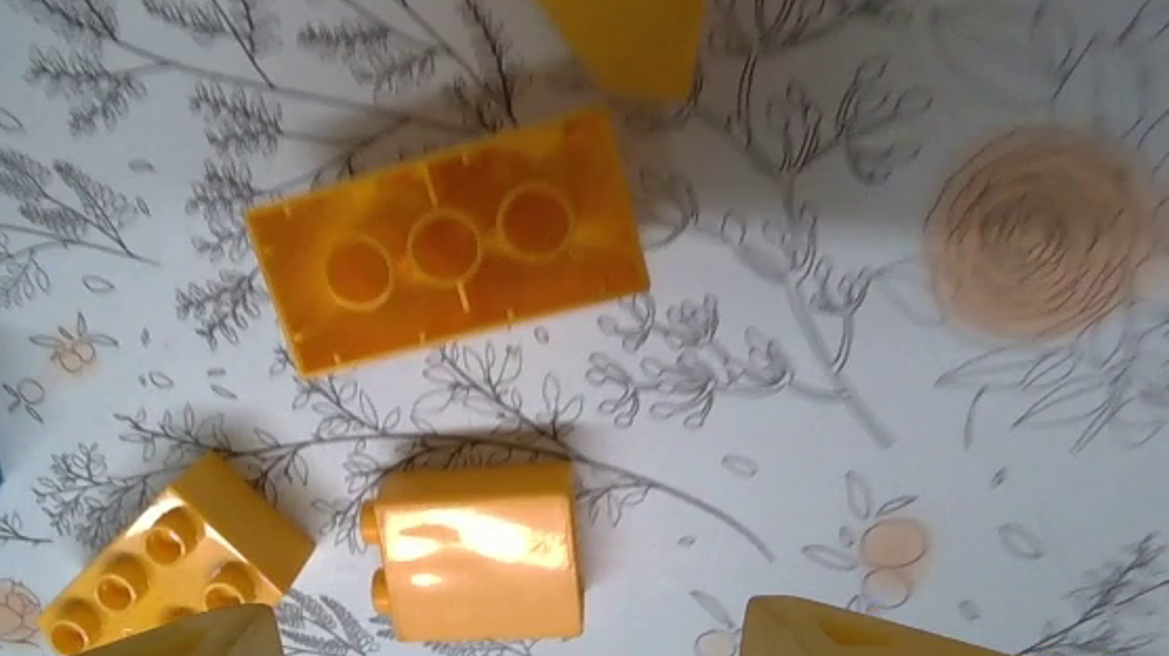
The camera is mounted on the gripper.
I want to know how far the studded orange brick at column 171, row 581 is from the camera. Answer in cm. A rough figure will do. Spell it out. Not visible? Then just say 'not visible'. -> sixteen centimetres
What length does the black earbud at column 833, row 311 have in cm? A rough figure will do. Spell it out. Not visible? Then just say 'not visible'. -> not visible
